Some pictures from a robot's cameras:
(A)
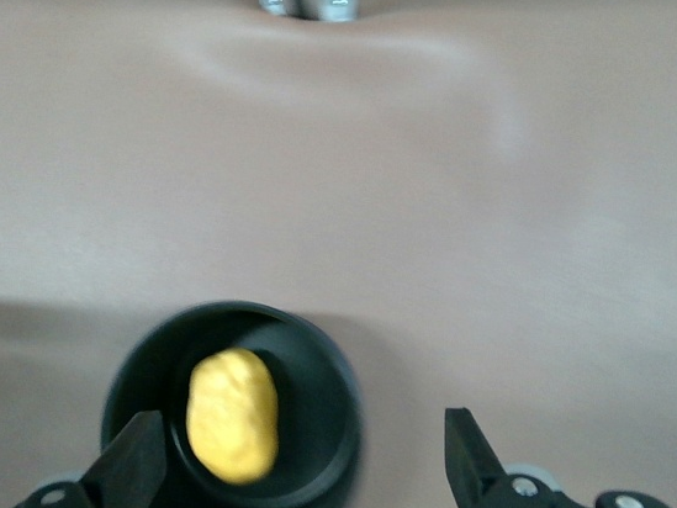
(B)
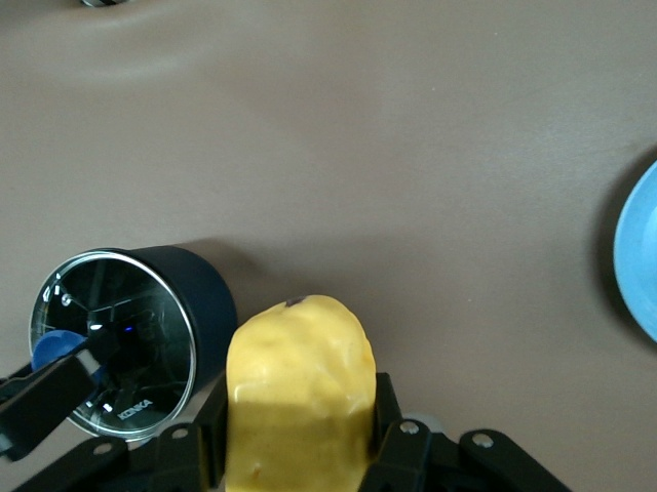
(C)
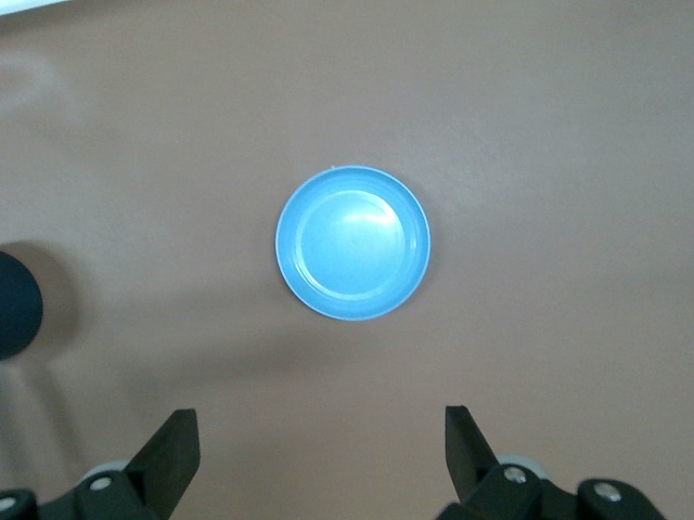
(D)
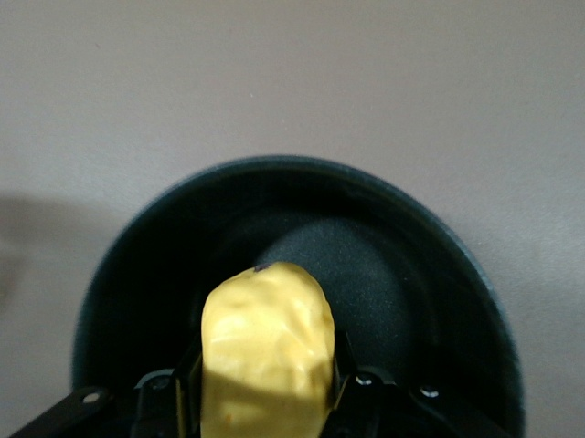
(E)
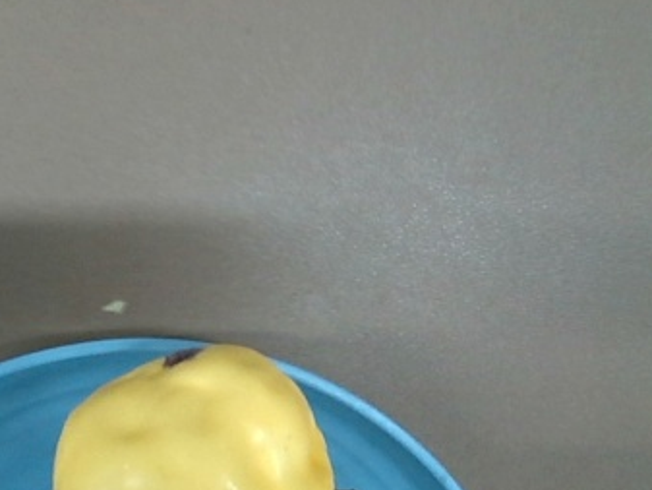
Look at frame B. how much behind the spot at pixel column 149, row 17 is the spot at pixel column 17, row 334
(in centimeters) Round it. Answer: 9 cm
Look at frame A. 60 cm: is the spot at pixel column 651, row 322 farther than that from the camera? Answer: no
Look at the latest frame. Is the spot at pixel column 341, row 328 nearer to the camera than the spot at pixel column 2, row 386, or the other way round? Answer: the spot at pixel column 2, row 386
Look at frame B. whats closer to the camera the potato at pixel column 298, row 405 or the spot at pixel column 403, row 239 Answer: the potato at pixel column 298, row 405
